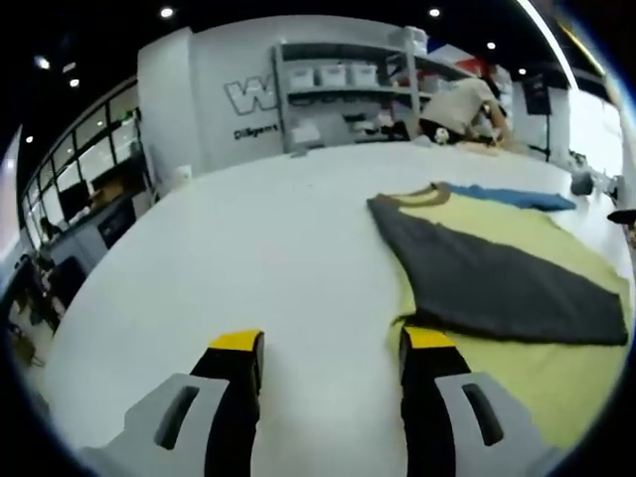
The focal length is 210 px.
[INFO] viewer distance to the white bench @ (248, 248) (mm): 232
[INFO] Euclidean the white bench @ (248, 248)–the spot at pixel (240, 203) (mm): 184
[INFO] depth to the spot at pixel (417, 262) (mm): 163
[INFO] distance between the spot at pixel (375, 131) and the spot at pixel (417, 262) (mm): 2346
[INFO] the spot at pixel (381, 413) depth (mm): 77
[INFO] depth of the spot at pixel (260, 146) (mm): 2338
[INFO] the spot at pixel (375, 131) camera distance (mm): 2105
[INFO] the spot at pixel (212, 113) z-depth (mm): 1935
